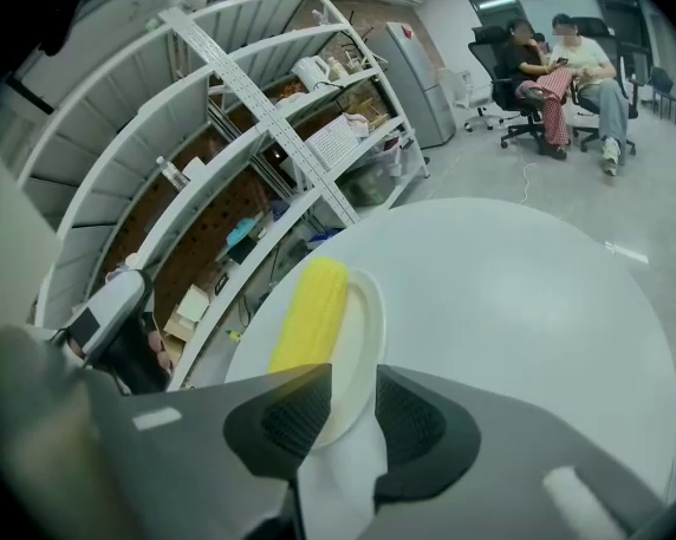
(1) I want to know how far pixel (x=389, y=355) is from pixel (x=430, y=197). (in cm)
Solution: About 140.6cm.
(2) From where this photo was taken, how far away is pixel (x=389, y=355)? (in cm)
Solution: Approximately 12.4cm.
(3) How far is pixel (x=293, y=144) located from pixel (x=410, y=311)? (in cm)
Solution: It's about 94.8cm.
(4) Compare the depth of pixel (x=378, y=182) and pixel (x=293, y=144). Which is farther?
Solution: Pixel (x=378, y=182), by depth.
